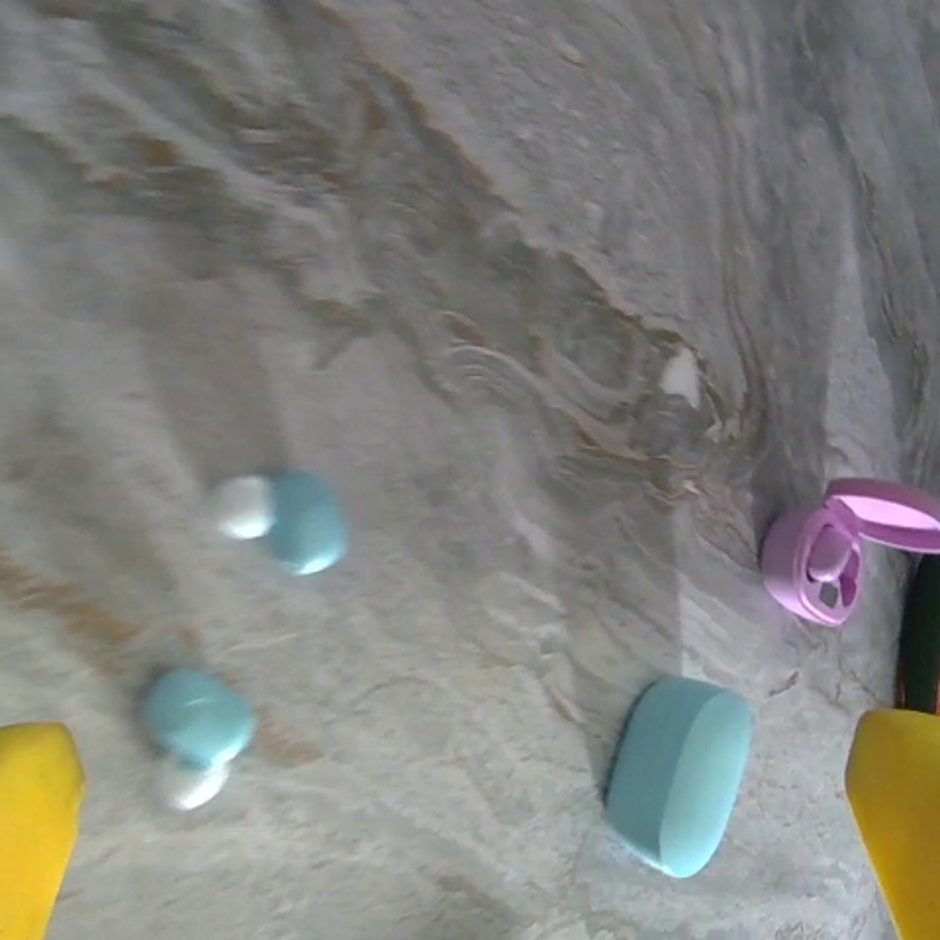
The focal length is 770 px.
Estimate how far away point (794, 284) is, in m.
0.293
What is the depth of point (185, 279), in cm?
14.8
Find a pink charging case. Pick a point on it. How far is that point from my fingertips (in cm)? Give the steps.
Where the fingertips would meet: at (459, 760), depth ≈ 9.3 cm
Pink charging case: at (811, 553), depth ≈ 28.3 cm
Ahead = object depth - fingertip depth = 28.3 - 9.3 = 19.0 cm
Right of the fingertips ≈ 13.3 cm
Down from the fingertips ≈ -0.5 cm
Total distance = √(ahead² + right² + down²) = √(19.0² + 13.3² + (-0.5)²) = 23.2 cm
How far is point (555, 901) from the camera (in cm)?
23.5
